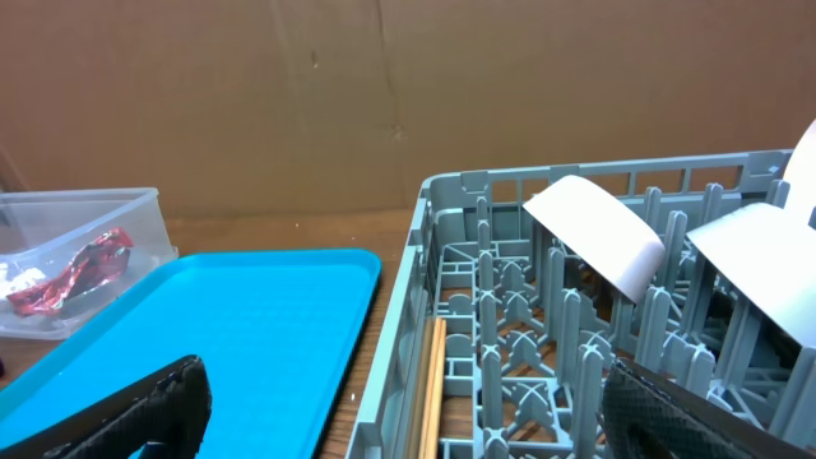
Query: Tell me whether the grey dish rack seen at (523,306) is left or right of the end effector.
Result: Right.
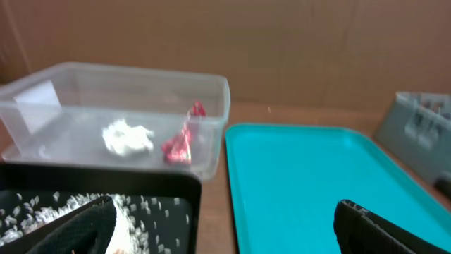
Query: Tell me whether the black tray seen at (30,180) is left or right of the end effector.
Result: Left.
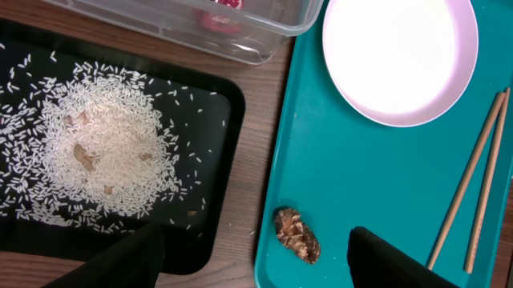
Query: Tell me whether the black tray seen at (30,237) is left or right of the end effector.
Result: Left.
